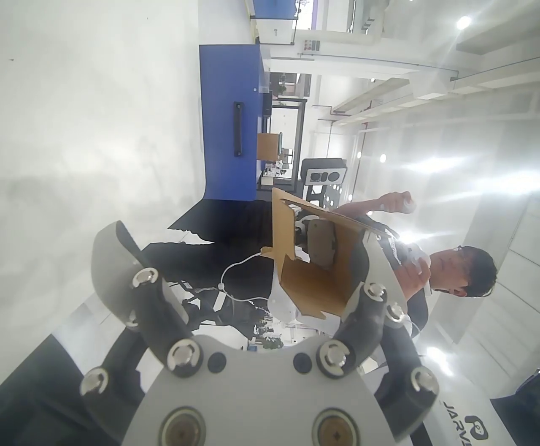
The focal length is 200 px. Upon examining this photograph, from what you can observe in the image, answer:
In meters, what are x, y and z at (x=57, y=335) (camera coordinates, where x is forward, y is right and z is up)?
(0.472, -0.526, -0.288)

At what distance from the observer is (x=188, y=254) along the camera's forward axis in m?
0.86

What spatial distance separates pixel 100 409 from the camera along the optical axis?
0.06 m

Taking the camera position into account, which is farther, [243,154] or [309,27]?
[309,27]

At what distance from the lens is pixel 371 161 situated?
23.527ft

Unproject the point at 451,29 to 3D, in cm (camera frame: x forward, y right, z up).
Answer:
(362.7, 398.6, 406.8)

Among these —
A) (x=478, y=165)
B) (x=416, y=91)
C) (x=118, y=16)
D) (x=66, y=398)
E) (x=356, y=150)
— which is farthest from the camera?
(x=356, y=150)

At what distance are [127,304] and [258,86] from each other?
0.59 meters

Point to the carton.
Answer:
[312, 284]

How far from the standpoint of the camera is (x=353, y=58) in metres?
4.86

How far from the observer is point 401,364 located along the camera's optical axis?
2.63 inches

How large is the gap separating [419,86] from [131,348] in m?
7.10

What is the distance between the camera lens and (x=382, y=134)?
6.71 m

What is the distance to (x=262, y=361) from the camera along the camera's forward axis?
6.0 cm

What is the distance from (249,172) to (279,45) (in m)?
6.32

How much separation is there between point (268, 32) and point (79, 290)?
650.7cm

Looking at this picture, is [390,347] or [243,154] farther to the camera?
[243,154]

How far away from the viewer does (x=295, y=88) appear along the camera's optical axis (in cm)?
620.7
